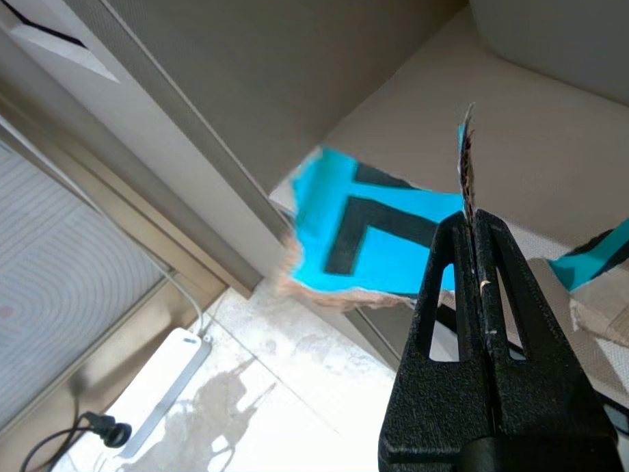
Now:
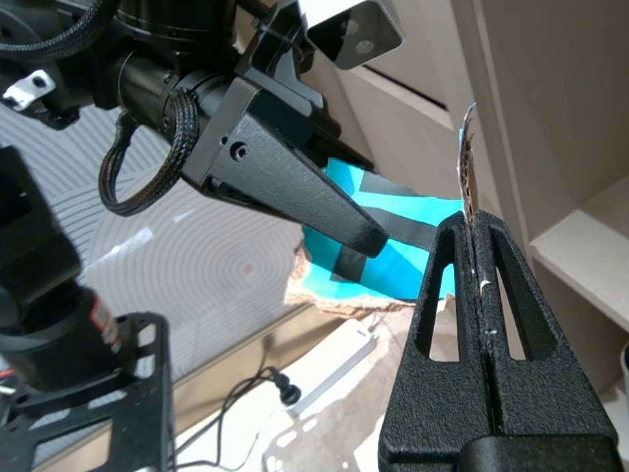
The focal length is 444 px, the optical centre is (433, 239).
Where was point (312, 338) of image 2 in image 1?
[135, 365]
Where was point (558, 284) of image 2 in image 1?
hidden
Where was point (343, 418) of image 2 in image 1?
[189, 438]
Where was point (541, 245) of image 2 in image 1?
[278, 196]
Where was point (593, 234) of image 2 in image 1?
hidden
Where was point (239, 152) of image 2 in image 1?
out of view
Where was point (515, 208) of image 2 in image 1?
[233, 162]
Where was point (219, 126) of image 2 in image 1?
out of view
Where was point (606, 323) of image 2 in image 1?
hidden
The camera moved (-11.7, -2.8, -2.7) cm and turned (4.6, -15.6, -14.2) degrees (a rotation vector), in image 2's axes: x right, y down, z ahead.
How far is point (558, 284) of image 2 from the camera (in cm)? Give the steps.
In image 1: hidden, so can't triangulate
Depth by eye ≈ 48.7 cm
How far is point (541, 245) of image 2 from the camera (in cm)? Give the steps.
In image 1: (278, 196)
Lens distortion: small
Without the rotation = (278, 196) rotated by (-4.6, 15.6, 14.2) degrees = (414, 213)
Shift in x = 414 - 541 = -127 px
Pixels from centre = 414 - 433 = -19 px
Depth = (focal length × move right - pixels from centre × move ahead) / shift = (444 × (-11.7) - (-19) × (-2.7)) / (-127) = (-5194.8 - 51.3) / (-127) = -5246.1 / (-127) = 41.3 cm
